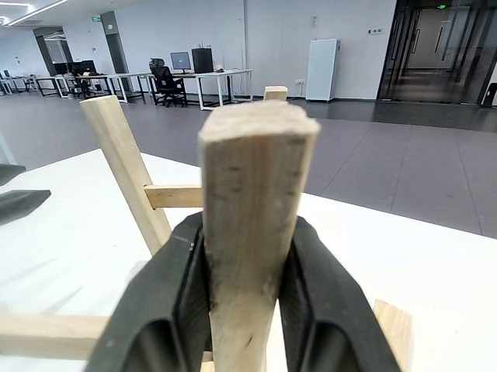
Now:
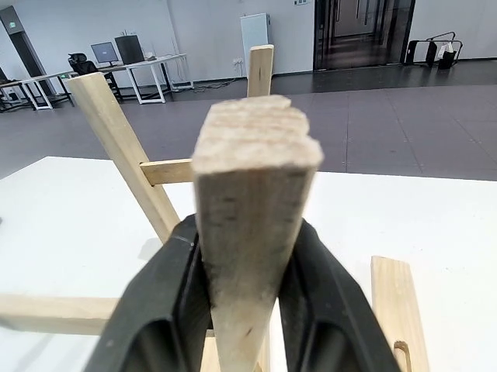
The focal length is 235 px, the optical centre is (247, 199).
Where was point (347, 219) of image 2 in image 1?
[361, 256]
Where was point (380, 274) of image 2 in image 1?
[377, 319]
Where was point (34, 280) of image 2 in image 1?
[72, 246]
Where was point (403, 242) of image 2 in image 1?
[414, 292]
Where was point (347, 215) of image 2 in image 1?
[362, 252]
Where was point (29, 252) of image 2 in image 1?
[75, 221]
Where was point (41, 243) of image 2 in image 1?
[86, 216]
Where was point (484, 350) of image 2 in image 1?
out of view
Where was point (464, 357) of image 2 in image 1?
out of view
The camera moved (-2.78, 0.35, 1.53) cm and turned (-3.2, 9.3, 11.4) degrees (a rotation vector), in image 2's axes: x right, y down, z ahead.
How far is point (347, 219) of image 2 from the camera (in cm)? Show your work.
Match in image 1: (361, 256)
Lens distortion: small
With the camera's turn undone = (361, 256) rotated by (3.2, -9.3, -11.4) degrees = (323, 221)
Shift in x = 323 - 347 = -24 px
Pixels from centre = 323 - 247 = 76 px
Depth = (focal length * move right - pixels from centre * move ahead) / shift = (235 * (-2.78) - 76 * 1.53) / (-24) = (-653.3 - 116.28) / (-24) = -769.58 / (-24) = 32.1 cm
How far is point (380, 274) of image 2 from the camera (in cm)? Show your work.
Match in image 1: (377, 319)
Lens distortion: small
With the camera's turn undone = (377, 319) rotated by (3.2, -9.3, -11.4) degrees = (346, 273)
Shift in x = 346 - 380 = -34 px
Pixels from centre = 346 - 247 = 99 px
Depth = (focal length * move right - pixels from centre * move ahead) / shift = (235 * (-2.78) - 99 * 1.53) / (-34) = (-653.3 - 151.47) / (-34) = -804.77 / (-34) = 23.7 cm
